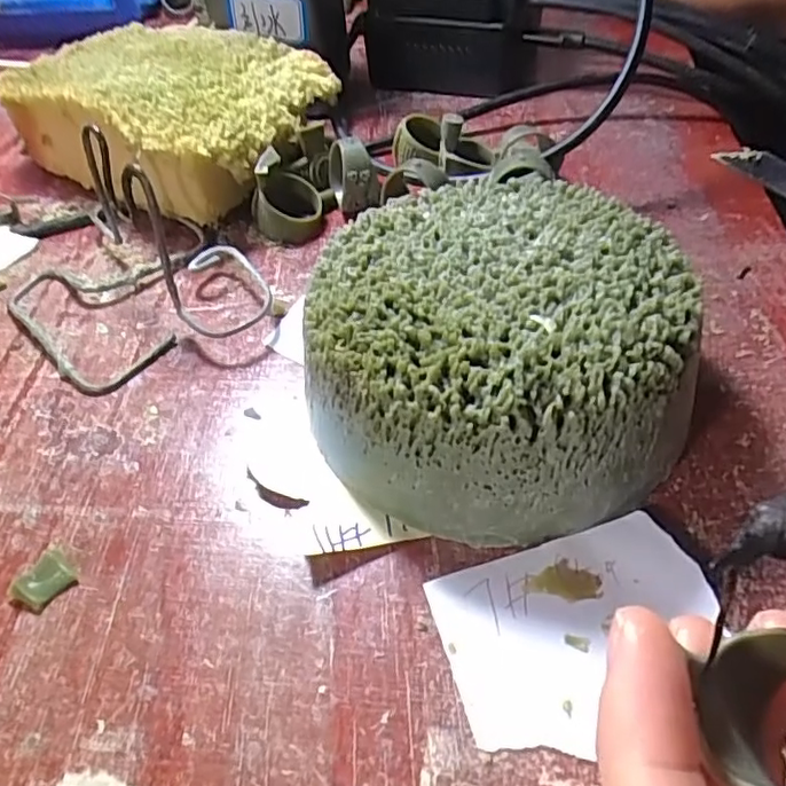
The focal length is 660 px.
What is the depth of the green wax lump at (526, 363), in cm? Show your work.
Edge pixels: (304, 360), (699, 360)
Actual size ~ 11.0 cm
Size in the image = 699 - 304 = 395 px
Distance from the camera = focal length * actual size / size in the image = 660 * 11.0 / 395 = 18.4 cm
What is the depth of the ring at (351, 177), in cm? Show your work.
Edge pixels: (337, 139), (366, 209)
Actual size ~ 3.1 cm
Size in the image = sqrt((366 - 337)**2 + (209 - 139)**2) = 76 px
Distance from the camera = focal length * actual size / size in the image = 660 * 3.1 / 76 = 26.9 cm
